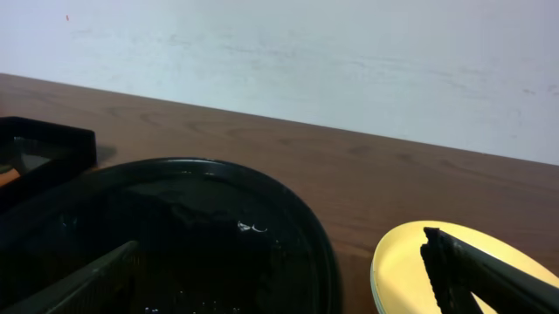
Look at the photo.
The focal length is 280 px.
Need to align with the pale yellow round plate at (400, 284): what's my horizontal and vertical correction?
right: 123 mm, down: 163 mm

